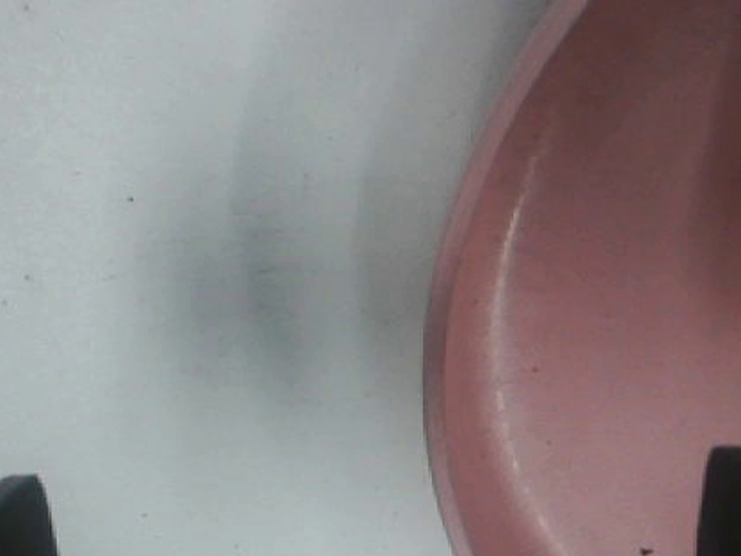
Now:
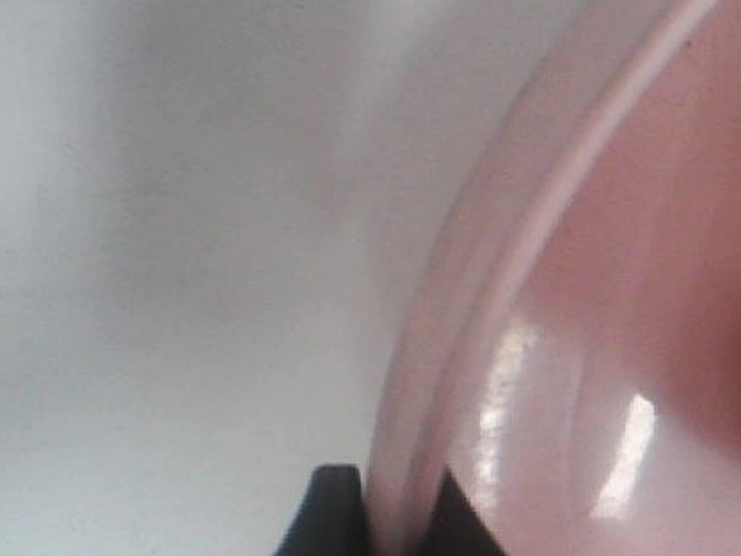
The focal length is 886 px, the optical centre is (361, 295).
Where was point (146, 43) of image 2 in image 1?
[347, 89]
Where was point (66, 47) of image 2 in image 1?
[280, 95]
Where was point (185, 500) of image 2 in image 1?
[376, 497]
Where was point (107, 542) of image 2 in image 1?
[307, 526]
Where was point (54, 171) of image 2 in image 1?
[268, 200]
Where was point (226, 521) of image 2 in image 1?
[414, 523]
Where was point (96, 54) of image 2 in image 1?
[304, 100]
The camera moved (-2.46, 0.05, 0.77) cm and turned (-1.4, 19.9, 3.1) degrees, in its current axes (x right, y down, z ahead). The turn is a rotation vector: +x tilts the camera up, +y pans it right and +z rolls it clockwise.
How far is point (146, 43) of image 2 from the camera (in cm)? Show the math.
Same point in image 1: (347, 89)
Lens distortion: small
Corrected for the turn = (347, 89) rotated by (1.4, -19.9, -3.1) degrees = (10, 60)
Disparity in x = 10 - 146 = -136 px
Pixels from centre = 10 - 361 = -351 px
Depth = (focal length * move right - pixels from centre * move ahead) / disparity = (886 * (-2.46) - (-351) * 0.77) / (-136) = (-2179.56 - (-270.27)) / (-136) = -1909.29 / (-136) = 14.0 cm
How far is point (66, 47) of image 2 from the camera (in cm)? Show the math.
Same point in image 1: (280, 95)
Lens distortion: small
Corrected for the turn = (280, 95) rotated by (1.4, -19.9, -3.1) degrees = (-69, 64)
Disparity in x = -69 - 66 = -135 px
Pixels from centre = -69 - 361 = -430 px
Depth = (focal length * move right - pixels from centre * move ahead) / disparity = (886 * (-2.46) - (-430) * 0.77) / (-135) = (-2179.56 - (-331.1)) / (-135) = -1848.46 / (-135) = 13.7 cm
